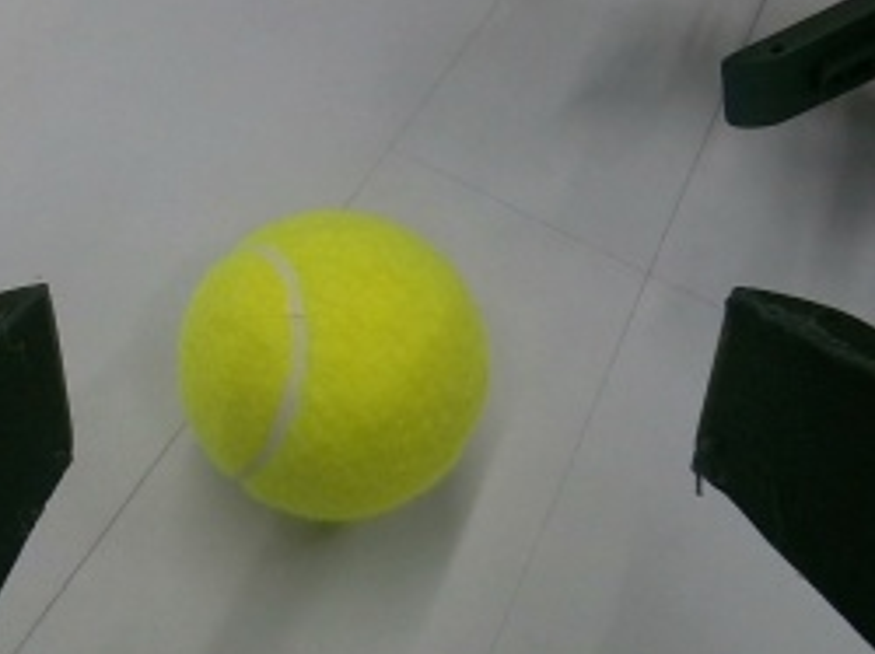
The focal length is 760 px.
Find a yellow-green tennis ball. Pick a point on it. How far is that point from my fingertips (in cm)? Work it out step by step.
Where the fingertips would meet: pixel (369, 359), depth ≈ 10.8 cm
Yellow-green tennis ball: pixel (334, 330), depth ≈ 13.9 cm
Ahead = object depth - fingertip depth = 13.9 - 10.8 = 3.1 cm
Right of the fingertips ≈ -0.5 cm
Down from the fingertips ≈ -0.7 cm
Straight-line distance = √(ahead² + right² + down²) = √(3.1² + (-0.5)² + (-0.7)²) = 3.2 cm
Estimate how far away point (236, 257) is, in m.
0.153
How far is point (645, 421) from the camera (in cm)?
21.3
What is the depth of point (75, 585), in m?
0.171
